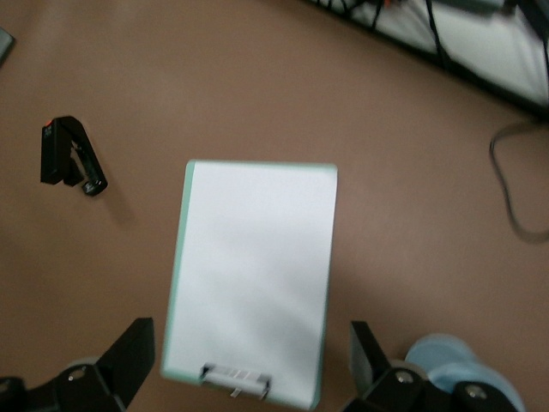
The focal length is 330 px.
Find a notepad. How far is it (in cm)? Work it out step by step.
Pixel: (246, 312)
Endpoints: (174, 275), (327, 287)
Apparent span = sqrt((327 - 174)**2 + (287 - 275)**2) = 153 px
Actual span ~ 21.9 cm
Distance from the camera = focal length * actual span / apparent span = 330 * 21.9 / 153 = 47.2 cm
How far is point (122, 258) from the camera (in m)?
0.505
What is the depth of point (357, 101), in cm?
44.5
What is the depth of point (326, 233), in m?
0.432
